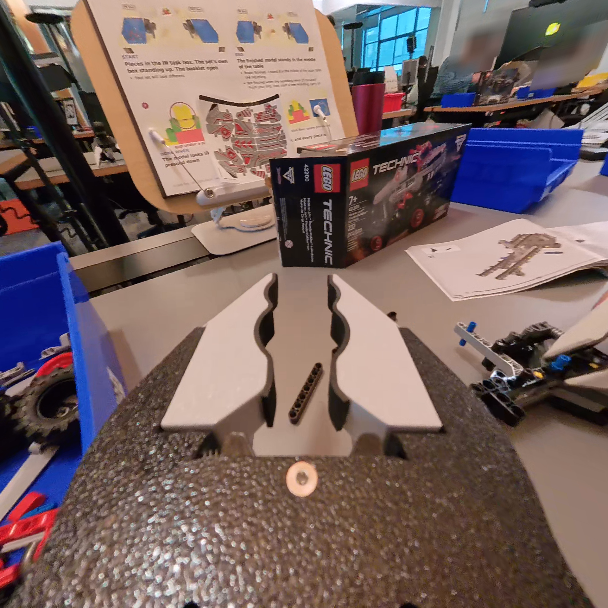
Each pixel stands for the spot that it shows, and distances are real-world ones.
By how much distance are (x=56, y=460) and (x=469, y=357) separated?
0.334 m

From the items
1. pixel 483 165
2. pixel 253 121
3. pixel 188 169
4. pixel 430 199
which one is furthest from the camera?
pixel 483 165

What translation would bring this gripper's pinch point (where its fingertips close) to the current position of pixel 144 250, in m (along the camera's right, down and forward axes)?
(-0.283, -0.080, 0.299)

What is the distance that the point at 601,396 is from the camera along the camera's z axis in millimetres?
169

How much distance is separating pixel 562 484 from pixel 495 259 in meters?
0.264

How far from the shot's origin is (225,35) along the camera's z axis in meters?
0.325

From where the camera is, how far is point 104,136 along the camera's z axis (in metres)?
1.232

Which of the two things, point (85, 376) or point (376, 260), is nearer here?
point (85, 376)

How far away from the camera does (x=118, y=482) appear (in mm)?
53

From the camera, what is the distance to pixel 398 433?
6.2cm

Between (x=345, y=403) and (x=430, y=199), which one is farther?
(x=430, y=199)

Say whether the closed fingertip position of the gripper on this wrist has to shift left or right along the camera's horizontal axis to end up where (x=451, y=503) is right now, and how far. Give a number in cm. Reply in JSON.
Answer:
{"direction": "right", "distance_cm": 2.7}

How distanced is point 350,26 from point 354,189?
676.5cm

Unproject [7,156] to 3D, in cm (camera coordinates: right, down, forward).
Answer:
(-144.8, -71.9, 124.5)

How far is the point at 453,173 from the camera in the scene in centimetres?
41.7

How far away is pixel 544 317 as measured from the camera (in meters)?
0.257

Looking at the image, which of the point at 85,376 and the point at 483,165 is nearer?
the point at 85,376

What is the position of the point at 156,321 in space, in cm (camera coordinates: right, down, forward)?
(-17.3, 2.1, 29.9)

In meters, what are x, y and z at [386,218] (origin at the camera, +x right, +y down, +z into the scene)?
(0.116, -0.120, 0.360)

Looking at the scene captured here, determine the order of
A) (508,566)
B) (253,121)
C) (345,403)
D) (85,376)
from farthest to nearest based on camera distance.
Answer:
(253,121) > (85,376) > (345,403) > (508,566)

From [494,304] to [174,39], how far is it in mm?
480

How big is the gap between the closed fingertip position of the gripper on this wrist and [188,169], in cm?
26.9

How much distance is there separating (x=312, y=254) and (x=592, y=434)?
0.302 meters

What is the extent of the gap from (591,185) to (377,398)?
80.1 centimetres

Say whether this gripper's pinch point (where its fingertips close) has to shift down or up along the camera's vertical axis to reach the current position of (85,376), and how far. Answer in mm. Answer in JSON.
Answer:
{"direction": "down", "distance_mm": 47}

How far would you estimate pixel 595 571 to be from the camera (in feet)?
0.408

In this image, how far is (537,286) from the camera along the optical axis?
0.970ft
